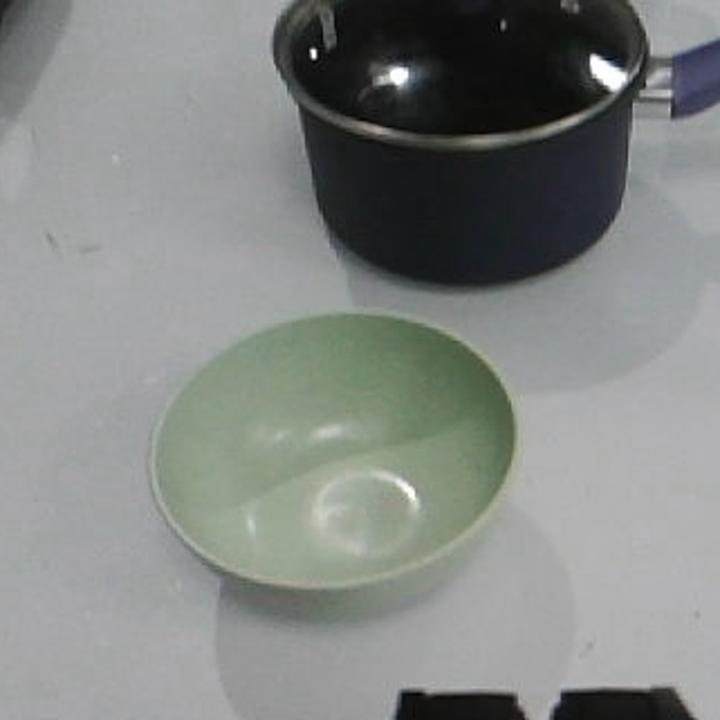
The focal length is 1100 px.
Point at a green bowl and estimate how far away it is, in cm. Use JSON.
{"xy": [333, 458], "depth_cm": 47.3}
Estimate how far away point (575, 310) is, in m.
0.527
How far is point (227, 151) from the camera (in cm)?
60.1
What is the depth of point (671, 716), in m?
0.109
